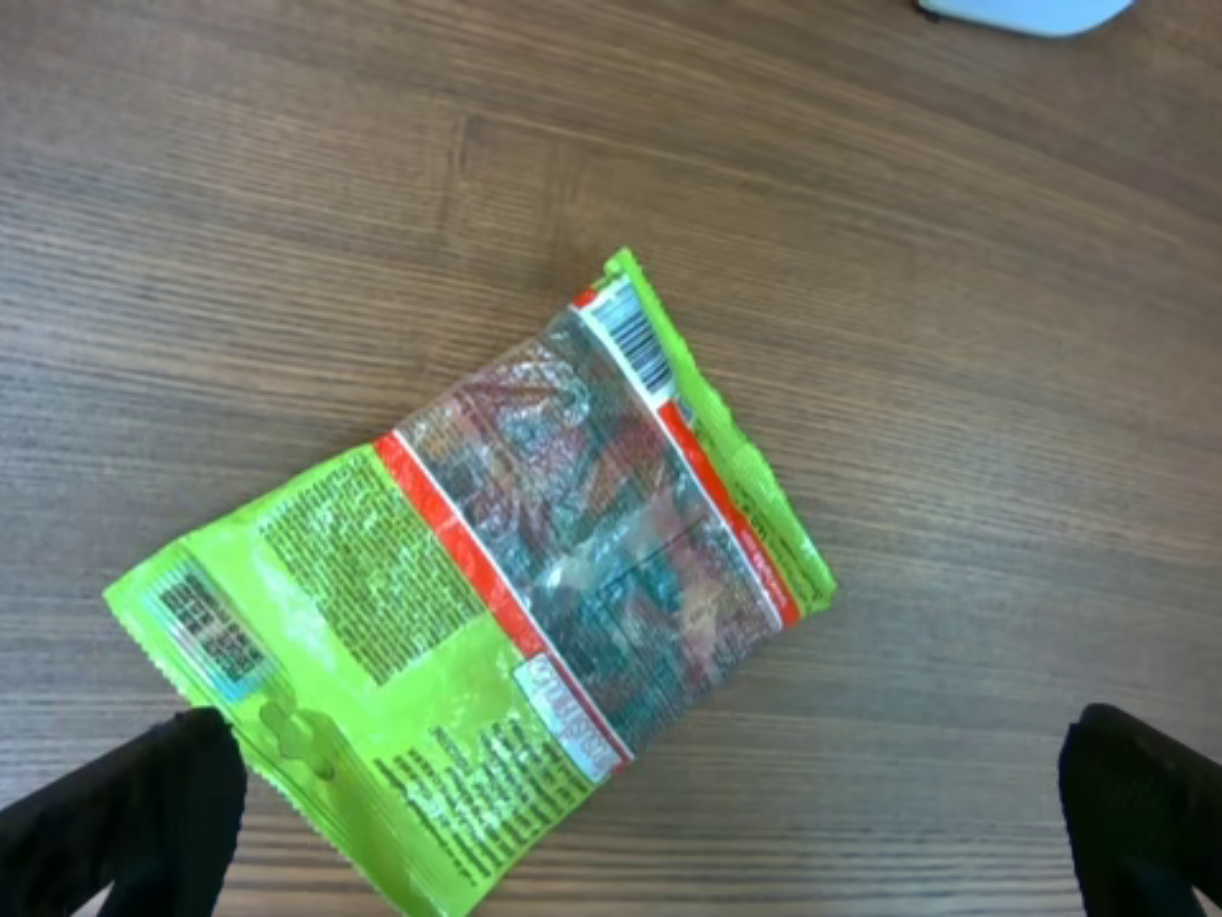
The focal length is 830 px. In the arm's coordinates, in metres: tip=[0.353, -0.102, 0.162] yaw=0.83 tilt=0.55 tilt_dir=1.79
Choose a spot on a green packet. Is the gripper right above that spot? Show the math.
Green packet: at (477, 587)
Spot straight below the gripper: (476, 564)
Error right in the picture ≈ 0.000 m
Error up in the picture ≈ -0.006 m
Picture right, in the arm's axes = (cos(yaw), sin(yaw)) = (cos(0.83), sin(0.83)) = (0.675, 0.738)
Picture up, in the arm's axes = (-sin(yaw), cos(yaw)) = (-0.738, 0.675)
Move = error right × picture right + error up × picture up = 0.000 × (0.675, 0.738) + (-0.006) × (-0.738, 0.675) = (0.004, -0.004) m
New position = tip + move = (0.353, -0.102) + (0.004, -0.004) = (0.357, -0.106) m
Distance to move = √(0.004² + (-0.004)²) = 0.006 m
Lined up (within 0.02 m)? 0.006 < 0.02, so yes
